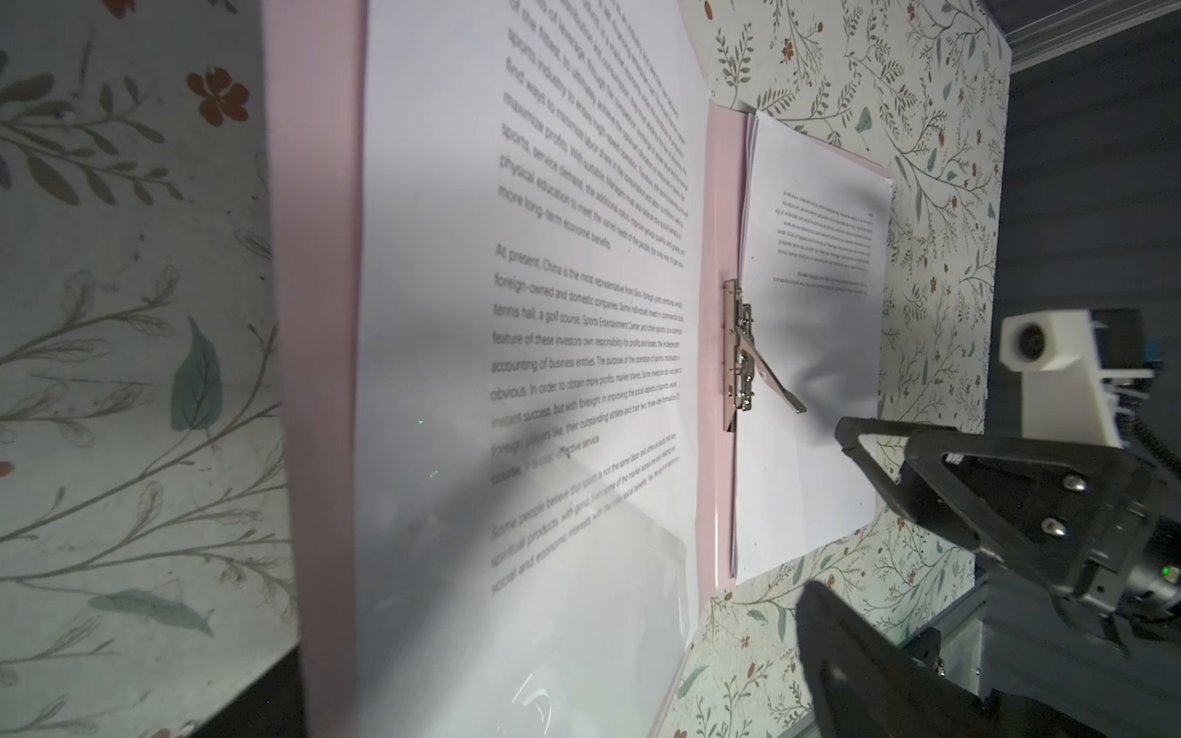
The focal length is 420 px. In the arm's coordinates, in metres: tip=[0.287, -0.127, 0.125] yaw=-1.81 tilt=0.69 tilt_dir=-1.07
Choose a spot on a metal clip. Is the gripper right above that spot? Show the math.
Metal clip: pixel (744, 357)
Going straight down, the gripper lands at: (456, 483)
Gap right in the picture ≈ 0.194 m
Gap up in the picture ≈ 0.054 m
Picture right, in the arm's axes = (cos(yaw), sin(yaw)) = (cos(-1.81), sin(-1.81)) = (-0.237, -0.972)
Picture up, in the arm's axes = (-sin(yaw), cos(yaw)) = (0.972, -0.237)
Move = gap right × picture right + gap up × picture up = 0.194 × (-0.237, -0.972) + 0.054 × (0.972, -0.237) = (0.007, -0.201) m
Goal = tip + move = (0.287, -0.127) + (0.007, -0.201) = (0.294, -0.328) m
Distance to move = √(0.007² + (-0.201)²) = 0.201 m
Lined up (within 0.02 m)? 0.201 ≥ 0.02, so no
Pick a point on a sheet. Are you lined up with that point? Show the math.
Sheet: pixel (818, 201)
Going straight down, the gripper lands at: (456, 483)
Gap right in the picture ≈ 0.281 m
Gap up in the picture ≈ 0.170 m
Picture right, in the arm's axes = (cos(yaw), sin(yaw)) = (cos(-1.81), sin(-1.81)) = (-0.237, -0.972)
Picture up, in the arm's axes = (-sin(yaw), cos(yaw)) = (0.972, -0.237)
Move = gap right × picture right + gap up × picture up = 0.281 × (-0.237, -0.972) + 0.170 × (0.972, -0.237) = (0.099, -0.313) m
Goal = tip + move = (0.287, -0.127) + (0.099, -0.313) = (0.386, -0.440) m
Distance to move = √(0.099² + (-0.313)²) = 0.328 m
Lined up (within 0.02 m)? 0.328 ≥ 0.02, so no
